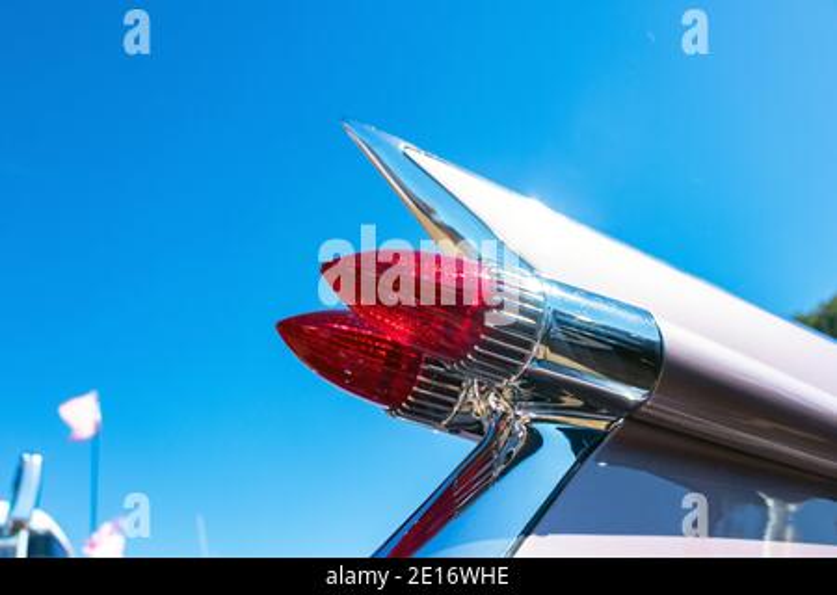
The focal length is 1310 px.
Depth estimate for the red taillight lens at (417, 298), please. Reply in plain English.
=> The depth at the red taillight lens at (417, 298) is 89.8 cm.
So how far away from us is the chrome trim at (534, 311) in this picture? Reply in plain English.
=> The camera is separated from the chrome trim at (534, 311) by 91.8 cm.
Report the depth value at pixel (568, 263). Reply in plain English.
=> Judging by eye, pixel (568, 263) is 102.4 cm from the camera.
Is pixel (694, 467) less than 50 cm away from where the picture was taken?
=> No.
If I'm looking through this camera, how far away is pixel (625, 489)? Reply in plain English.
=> Along the camera's viewing axis, pixel (625, 489) is 96.1 cm out.
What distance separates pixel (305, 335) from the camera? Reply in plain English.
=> Pixel (305, 335) lies at roughly 100.8 cm from the camera.
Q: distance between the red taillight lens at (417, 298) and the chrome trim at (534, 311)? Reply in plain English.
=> The chrome trim at (534, 311) lies at a distance from the red taillight lens at (417, 298) of about 8.5 cm.
